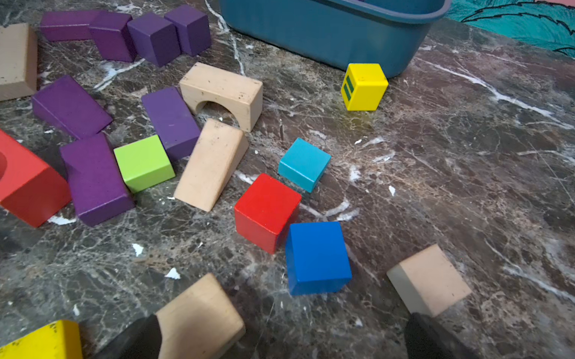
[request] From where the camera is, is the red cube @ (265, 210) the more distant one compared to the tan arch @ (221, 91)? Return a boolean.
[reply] false
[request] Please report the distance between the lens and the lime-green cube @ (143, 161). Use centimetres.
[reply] 17.1 centimetres from the camera.
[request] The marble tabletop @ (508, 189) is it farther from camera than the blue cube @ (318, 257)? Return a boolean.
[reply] true
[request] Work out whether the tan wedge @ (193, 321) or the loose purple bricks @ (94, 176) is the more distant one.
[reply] The loose purple bricks is further.
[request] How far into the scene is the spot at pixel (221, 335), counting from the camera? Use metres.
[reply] 0.109 metres, roughly.
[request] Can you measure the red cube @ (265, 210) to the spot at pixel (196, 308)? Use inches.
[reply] Around 2.2 inches.
